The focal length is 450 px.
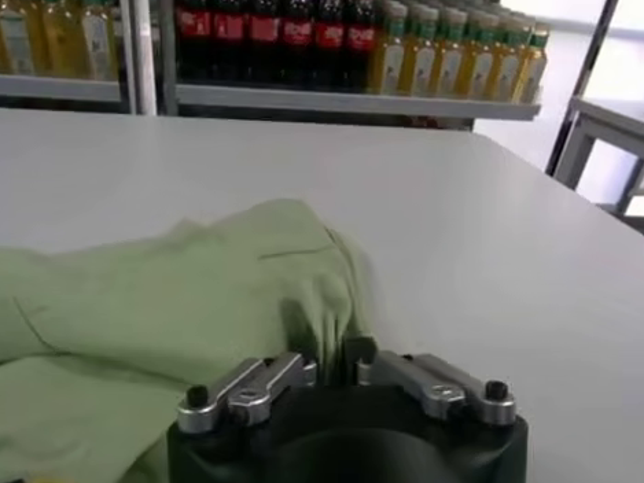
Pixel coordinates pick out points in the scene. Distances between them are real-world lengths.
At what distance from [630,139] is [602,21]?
31.5cm

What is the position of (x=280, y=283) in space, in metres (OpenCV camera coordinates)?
(-0.023, 0.023, 0.252)

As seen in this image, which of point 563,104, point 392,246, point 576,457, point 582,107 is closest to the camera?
point 576,457

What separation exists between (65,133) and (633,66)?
2235 millimetres

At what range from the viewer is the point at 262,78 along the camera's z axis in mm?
1008

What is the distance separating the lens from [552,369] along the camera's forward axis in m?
0.235

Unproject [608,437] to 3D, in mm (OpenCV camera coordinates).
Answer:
(130, 89, 201)

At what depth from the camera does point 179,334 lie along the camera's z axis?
22.6cm

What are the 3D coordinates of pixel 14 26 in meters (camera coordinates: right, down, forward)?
(-0.593, -0.414, 0.859)

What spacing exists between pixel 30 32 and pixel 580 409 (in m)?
1.077

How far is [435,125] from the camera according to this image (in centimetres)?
129.2

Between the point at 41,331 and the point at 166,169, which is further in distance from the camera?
the point at 166,169

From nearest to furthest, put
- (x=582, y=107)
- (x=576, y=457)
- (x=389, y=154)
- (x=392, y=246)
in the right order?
(x=576, y=457), (x=392, y=246), (x=389, y=154), (x=582, y=107)

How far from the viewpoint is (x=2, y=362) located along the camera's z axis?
0.205 m

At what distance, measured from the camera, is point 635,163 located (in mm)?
2129

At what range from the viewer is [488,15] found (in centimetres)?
104.0

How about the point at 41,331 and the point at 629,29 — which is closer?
the point at 41,331

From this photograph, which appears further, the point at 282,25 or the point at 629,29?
the point at 629,29

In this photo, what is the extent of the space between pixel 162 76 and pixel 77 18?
191mm

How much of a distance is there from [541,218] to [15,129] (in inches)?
20.03

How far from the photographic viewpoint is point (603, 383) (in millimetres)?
230

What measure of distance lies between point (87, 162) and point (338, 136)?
0.897 feet

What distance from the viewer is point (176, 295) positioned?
0.800 ft
